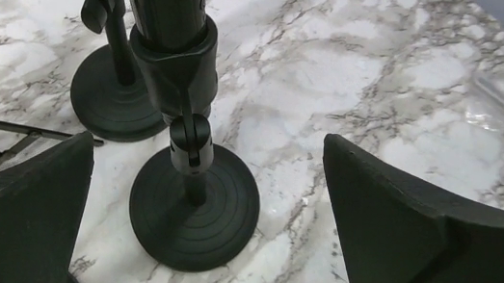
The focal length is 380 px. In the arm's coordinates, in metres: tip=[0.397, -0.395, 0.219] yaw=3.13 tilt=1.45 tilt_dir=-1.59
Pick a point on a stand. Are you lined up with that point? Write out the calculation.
Stand: pixel (112, 105)
Going straight down, the gripper lands at: (193, 243)
Offset right in the picture ≈ -0.083 m
Offset up in the picture ≈ 0.121 m
Picture right, in the arm's axes = (cos(yaw), sin(yaw)) = (cos(3.13), sin(3.13)) = (-1.000, 0.012)
Picture up, in the arm's axes = (-sin(yaw), cos(yaw)) = (-0.012, -1.000)
Move = offset right · picture right + offset up · picture up = -0.083 · (-1.000, 0.012) + 0.121 · (-0.012, -1.000) = (0.082, -0.122) m
New position = tip + move = (0.397, -0.395) + (0.082, -0.122) = (0.479, -0.517) m
Length of the move = √(0.082² + (-0.122)²) = 0.147 m
Lined up (within 0.02 m)? 0.147 ≥ 0.02, so no
